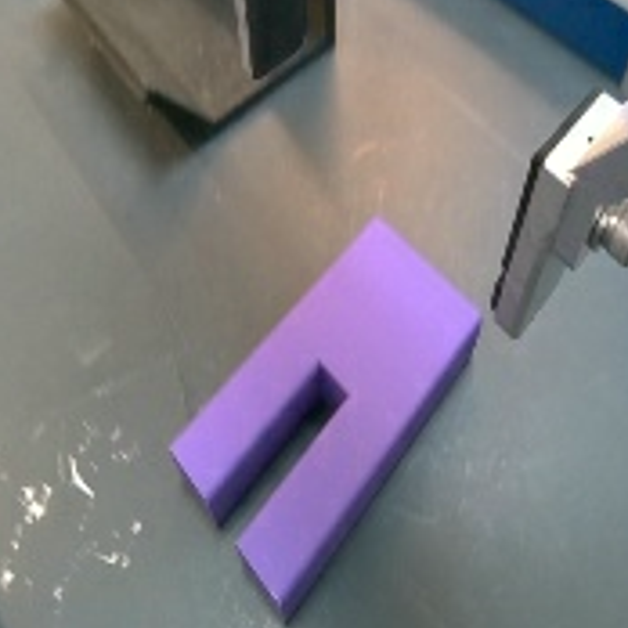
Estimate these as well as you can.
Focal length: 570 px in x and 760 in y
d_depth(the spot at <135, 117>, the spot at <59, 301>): 4.3 centimeters
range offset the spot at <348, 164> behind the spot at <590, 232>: 15.2 centimeters
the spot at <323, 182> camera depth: 25.4 centimeters
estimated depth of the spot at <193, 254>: 24.0 centimeters
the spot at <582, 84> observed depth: 27.7 centimeters
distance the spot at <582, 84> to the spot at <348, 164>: 12.9 centimeters
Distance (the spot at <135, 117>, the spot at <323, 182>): 9.7 centimeters
